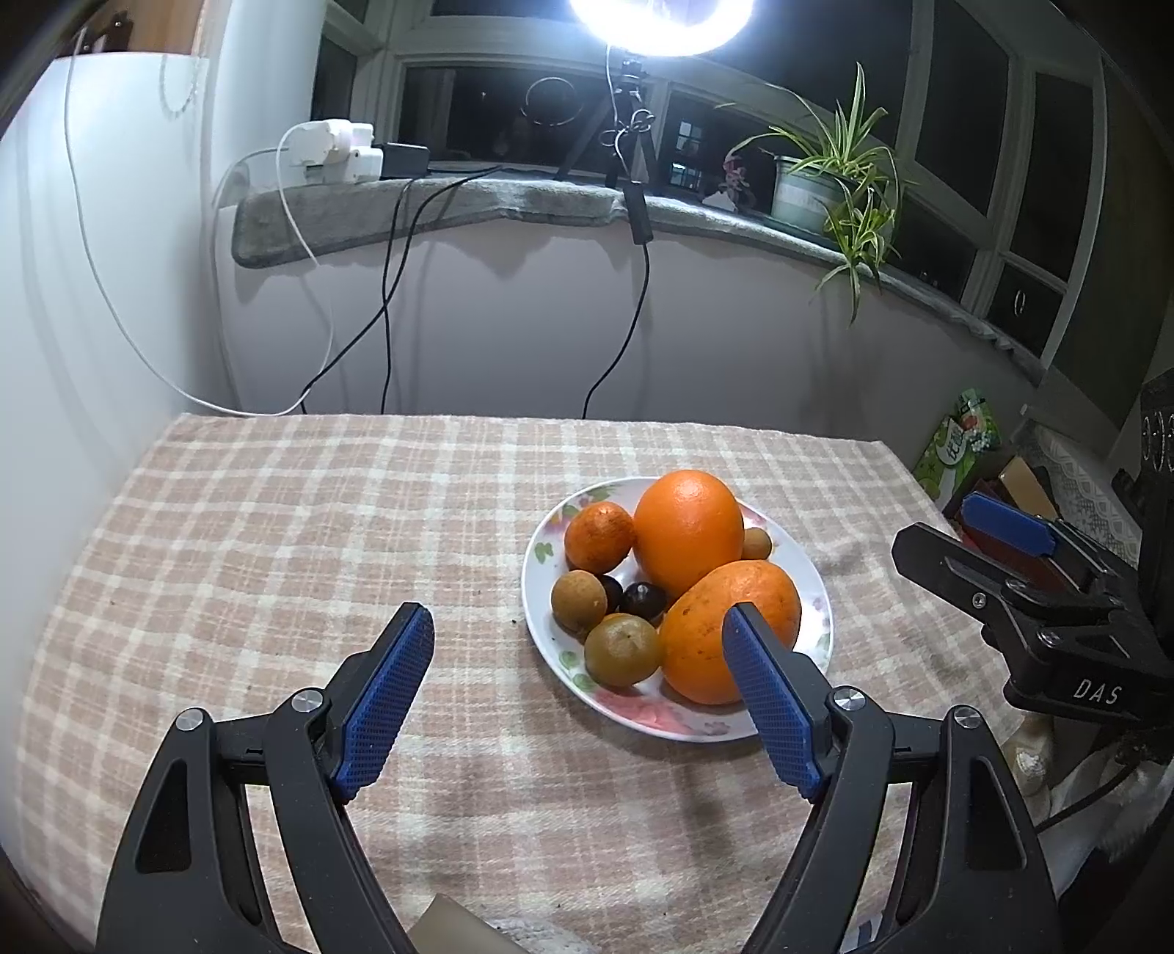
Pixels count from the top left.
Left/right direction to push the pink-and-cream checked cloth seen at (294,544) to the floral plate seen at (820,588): right.
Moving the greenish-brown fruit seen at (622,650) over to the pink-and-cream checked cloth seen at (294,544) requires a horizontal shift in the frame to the left.
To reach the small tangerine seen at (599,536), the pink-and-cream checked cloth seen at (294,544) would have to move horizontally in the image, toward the right.
